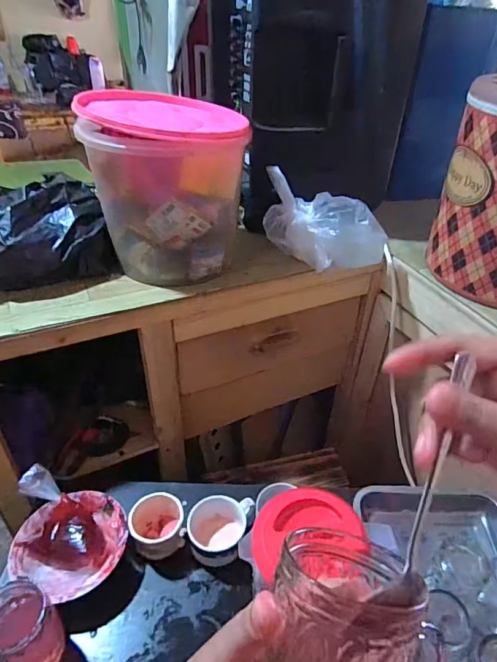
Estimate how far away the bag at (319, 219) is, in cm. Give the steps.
Endpoints: (268, 209), (383, 257)
Physical span ≈ 22.0 cm
Span in pixels = sqrt((383 - 268)^2 + (257 - 209)^2) = 125 px
Focal length ≈ 440 px
Depth = focal length * physical span / span in pixels = 440 * 22.0 / 125 = 77.4 cm
